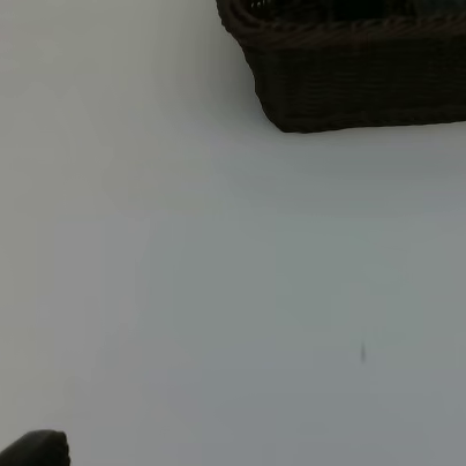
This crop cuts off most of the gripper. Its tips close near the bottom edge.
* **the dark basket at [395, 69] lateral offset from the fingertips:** 74 millimeters to the right.
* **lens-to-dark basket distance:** 467 millimeters.
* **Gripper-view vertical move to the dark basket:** Up.
